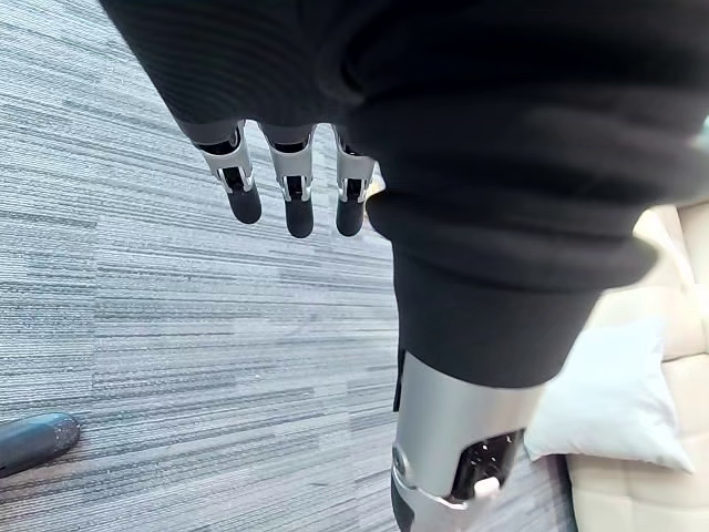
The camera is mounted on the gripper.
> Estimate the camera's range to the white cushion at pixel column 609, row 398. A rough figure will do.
about 98 centimeters
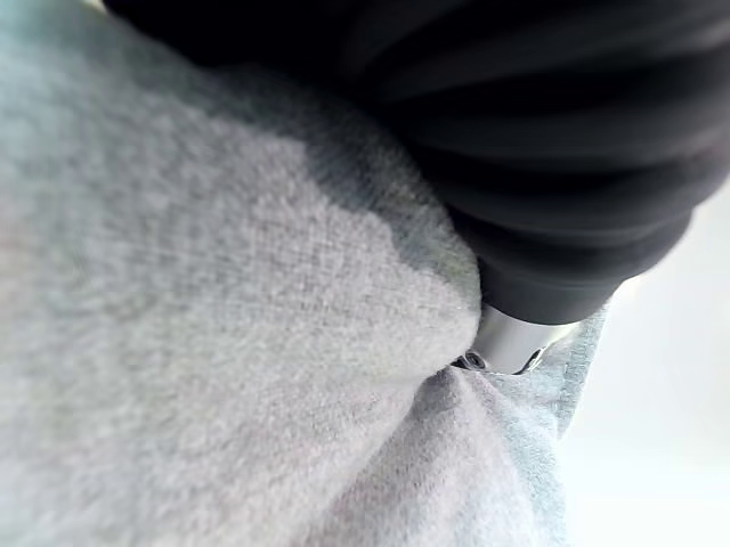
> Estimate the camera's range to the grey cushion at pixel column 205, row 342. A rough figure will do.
about 6 centimeters
